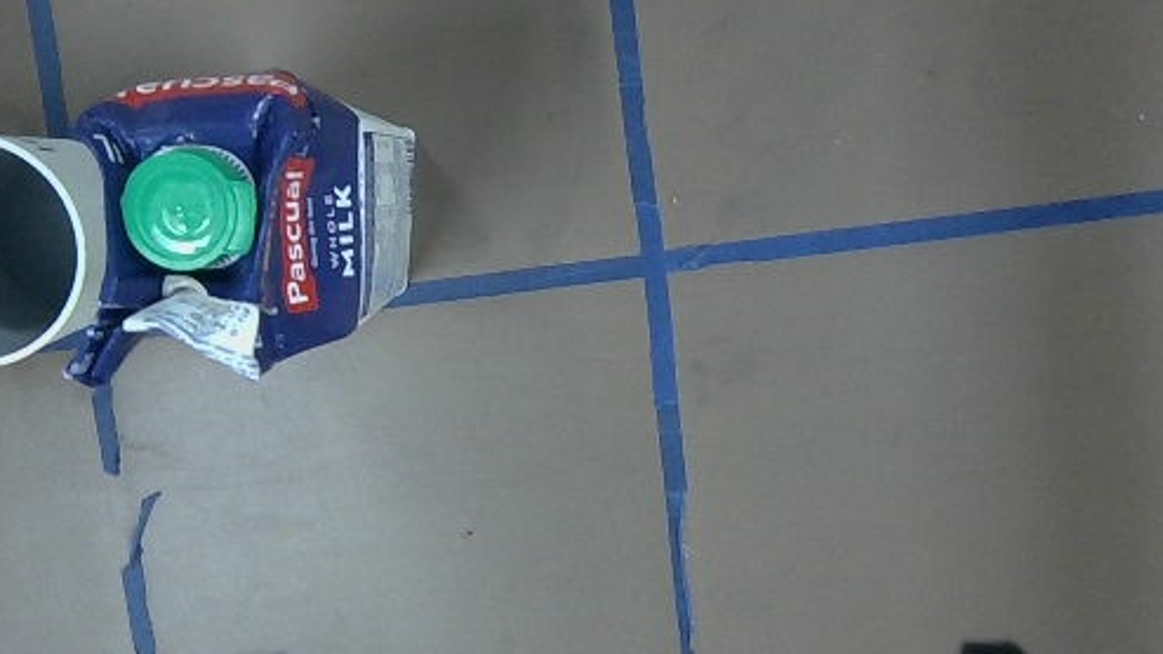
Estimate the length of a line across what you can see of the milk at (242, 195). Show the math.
Real span ≈ 9.5 cm
Edge pixels: (238, 372), (246, 73)
Span in the image = √((246 - 238)² + (372 - 73)²) = 299 px
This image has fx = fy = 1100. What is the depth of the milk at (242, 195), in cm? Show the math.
Depth = focal length · real span / span in the image = 1100 · 9.5 / 299 = 34.9 cm
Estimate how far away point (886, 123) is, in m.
0.463
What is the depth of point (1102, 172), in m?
0.465
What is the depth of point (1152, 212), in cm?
46.7
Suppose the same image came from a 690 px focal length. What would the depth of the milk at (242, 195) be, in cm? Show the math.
Depth = focal length · real span / span in the image = 690 · 9.5 / 299 = 21.9 cm
